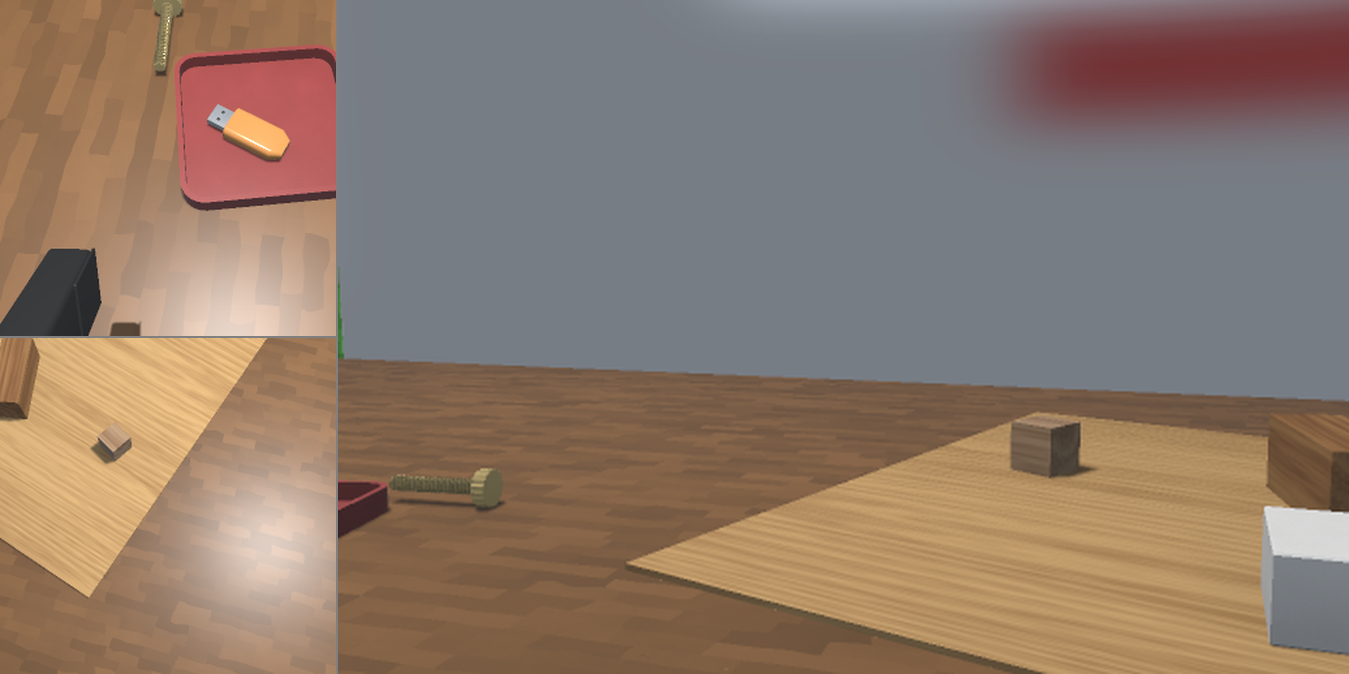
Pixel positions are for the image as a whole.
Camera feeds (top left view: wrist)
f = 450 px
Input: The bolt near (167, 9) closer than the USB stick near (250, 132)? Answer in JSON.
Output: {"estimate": false}
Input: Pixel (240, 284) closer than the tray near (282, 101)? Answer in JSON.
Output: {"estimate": true}
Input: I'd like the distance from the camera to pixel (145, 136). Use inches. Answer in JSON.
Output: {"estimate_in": 10.5}
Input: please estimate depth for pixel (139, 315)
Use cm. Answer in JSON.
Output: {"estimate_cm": 22.6}
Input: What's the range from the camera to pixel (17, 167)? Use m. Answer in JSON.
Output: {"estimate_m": 0.268}
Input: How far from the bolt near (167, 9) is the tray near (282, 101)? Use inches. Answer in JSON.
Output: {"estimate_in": 3.8}
